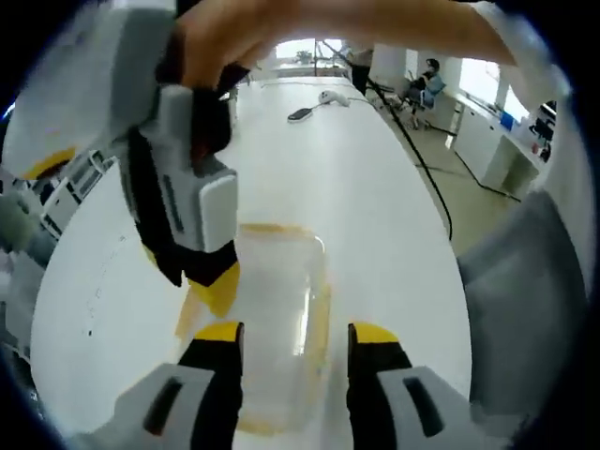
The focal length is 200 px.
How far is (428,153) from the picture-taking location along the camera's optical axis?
1839mm

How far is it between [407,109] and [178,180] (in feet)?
11.44

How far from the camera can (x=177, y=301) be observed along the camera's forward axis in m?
0.22

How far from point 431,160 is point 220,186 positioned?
2.42m

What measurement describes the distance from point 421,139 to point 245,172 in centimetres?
272.4

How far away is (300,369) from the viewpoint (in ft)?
0.54

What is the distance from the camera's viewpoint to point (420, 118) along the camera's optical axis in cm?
232.1

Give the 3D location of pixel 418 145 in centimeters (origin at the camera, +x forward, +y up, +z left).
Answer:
(194.1, 107.9, -152.2)

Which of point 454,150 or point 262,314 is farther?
point 454,150

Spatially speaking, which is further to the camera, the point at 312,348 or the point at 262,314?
the point at 262,314

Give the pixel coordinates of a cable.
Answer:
(333,97)

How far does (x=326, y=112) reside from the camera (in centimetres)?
58.2

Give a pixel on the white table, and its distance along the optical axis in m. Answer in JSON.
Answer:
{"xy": [375, 216], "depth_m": 0.281}

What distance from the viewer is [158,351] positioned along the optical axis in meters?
0.17

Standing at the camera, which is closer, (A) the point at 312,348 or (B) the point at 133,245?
(A) the point at 312,348

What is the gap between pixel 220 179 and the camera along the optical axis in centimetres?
6.9

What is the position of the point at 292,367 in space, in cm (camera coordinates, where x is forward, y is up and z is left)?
(16.8, -13.8, 0.3)

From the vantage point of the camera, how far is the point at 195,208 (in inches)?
2.61

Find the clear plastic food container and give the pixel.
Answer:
(277, 300)

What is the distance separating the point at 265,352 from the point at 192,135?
0.20m
